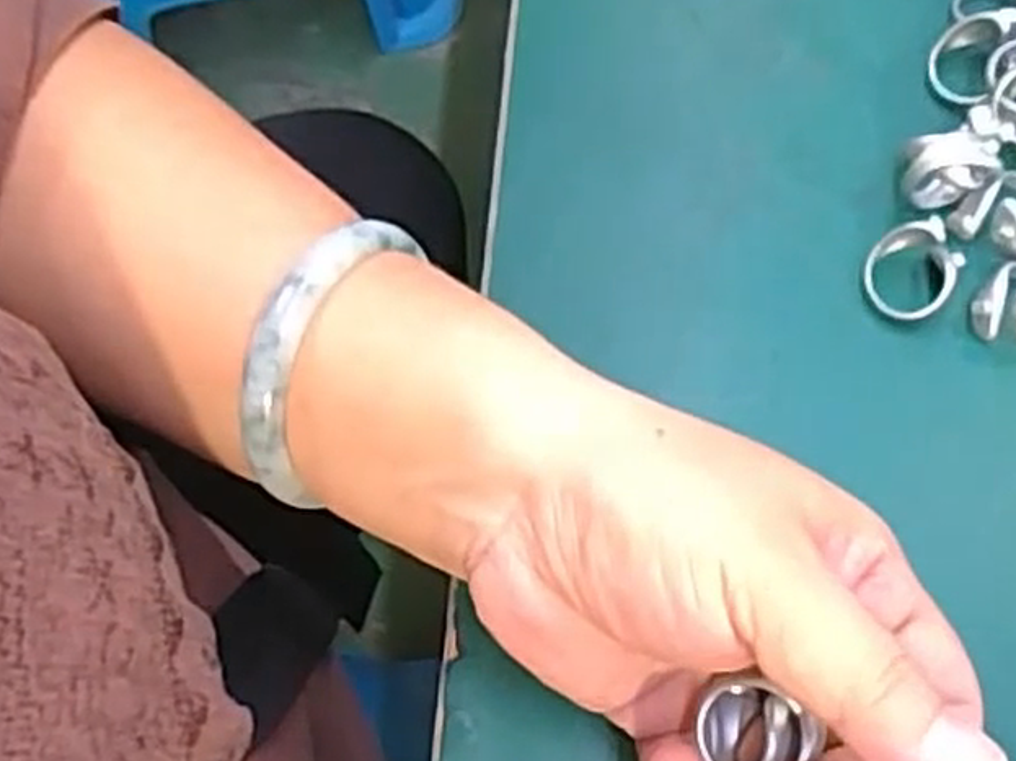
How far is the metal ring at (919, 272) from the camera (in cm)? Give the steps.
Endpoints: (913, 219), (913, 326)
True size ≈ 3.0 cm
Size in the image = 326 - 219 = 107 px
Focal length ≈ 1170 px
Depth = focal length * true size / size in the image = 1170 * 3.0 / 107 = 32.8 cm
